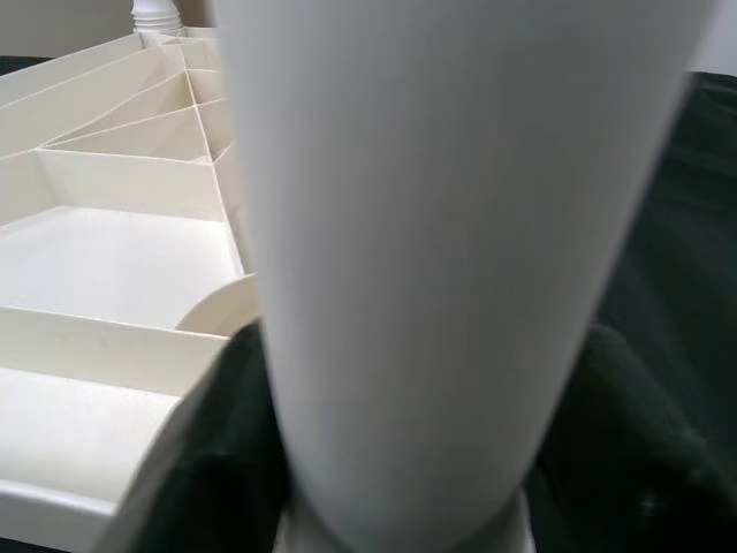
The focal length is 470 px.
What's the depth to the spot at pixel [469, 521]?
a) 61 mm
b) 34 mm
a
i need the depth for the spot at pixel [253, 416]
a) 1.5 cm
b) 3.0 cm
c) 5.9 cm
c
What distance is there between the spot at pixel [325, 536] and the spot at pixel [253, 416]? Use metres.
0.020 m.
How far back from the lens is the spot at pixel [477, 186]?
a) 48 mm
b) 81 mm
a
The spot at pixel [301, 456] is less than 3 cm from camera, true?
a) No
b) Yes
a
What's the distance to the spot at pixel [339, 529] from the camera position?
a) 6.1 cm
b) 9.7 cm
a
